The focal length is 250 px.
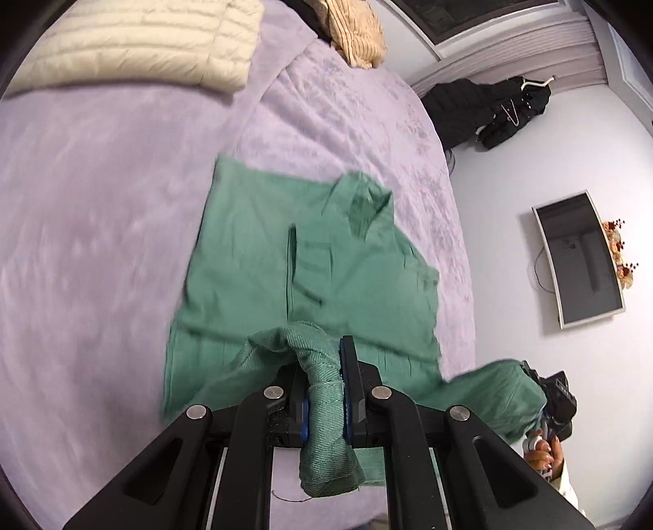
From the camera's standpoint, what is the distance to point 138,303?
17.9cm

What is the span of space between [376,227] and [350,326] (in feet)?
0.674

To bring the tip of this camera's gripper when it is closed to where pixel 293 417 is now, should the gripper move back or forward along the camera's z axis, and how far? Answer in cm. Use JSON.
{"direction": "back", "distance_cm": 6.0}

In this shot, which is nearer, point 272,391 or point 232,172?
point 272,391

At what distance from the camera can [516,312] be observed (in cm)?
116.7

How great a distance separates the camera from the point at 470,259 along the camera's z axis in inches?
58.61

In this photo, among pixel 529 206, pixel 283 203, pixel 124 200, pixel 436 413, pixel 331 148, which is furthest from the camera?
pixel 529 206

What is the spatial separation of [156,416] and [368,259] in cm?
38.5

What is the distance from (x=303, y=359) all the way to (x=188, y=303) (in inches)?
6.82

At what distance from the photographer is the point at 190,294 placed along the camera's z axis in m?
0.213

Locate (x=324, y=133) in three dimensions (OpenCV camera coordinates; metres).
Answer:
(-0.008, -0.276, 0.422)

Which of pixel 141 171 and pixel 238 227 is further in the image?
pixel 238 227

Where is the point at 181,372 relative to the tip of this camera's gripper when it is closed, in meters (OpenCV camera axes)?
(-0.138, 0.054, 0.065)

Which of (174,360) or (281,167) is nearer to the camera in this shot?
(174,360)

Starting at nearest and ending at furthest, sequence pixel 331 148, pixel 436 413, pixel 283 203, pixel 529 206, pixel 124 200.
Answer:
pixel 436 413 < pixel 124 200 < pixel 283 203 < pixel 331 148 < pixel 529 206

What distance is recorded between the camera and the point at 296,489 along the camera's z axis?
0.233 meters

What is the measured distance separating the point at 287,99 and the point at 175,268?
37.1 centimetres

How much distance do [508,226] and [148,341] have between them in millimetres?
1782

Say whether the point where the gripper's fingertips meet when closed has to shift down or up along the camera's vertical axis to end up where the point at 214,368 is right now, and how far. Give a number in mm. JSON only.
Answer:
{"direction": "down", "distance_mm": 54}

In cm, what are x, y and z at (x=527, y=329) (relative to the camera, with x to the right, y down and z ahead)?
(114.1, 29.6, 109.2)

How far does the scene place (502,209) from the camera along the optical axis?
1347mm

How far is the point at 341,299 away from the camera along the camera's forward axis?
370 mm

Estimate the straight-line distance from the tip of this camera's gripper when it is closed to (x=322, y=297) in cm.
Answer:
21.4

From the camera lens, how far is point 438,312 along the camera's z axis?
576 mm

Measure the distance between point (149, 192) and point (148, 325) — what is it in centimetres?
13.2

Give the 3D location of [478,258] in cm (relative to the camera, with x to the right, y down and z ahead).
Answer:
(98.5, -12.8, 144.1)

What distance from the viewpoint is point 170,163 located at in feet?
0.705
